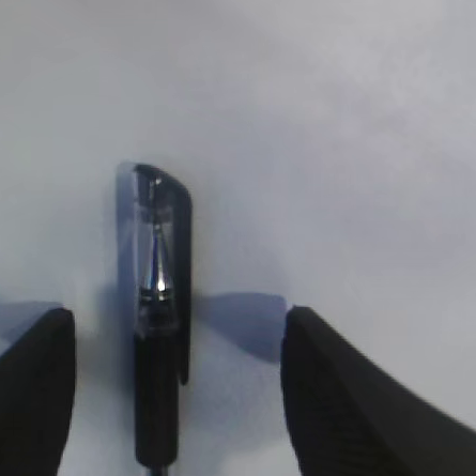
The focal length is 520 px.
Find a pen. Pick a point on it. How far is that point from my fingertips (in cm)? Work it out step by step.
Where the fingertips would meet: at (178, 345), depth ≈ 12.0 cm
Pen: at (162, 198), depth ≈ 10.6 cm
Ahead = object depth − fingertip depth = 10.6 − 12.0 = -1.4 cm
Right of the fingertips ≈ -0.4 cm
Down from the fingertips ≈ -3.3 cm
Distance = √(ahead² + right² + down²) = √((-1.4)² + (-0.4)² + (-3.3)²) = 3.6 cm
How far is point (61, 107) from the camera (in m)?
0.107
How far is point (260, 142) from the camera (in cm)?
11.1
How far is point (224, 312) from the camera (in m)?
0.118
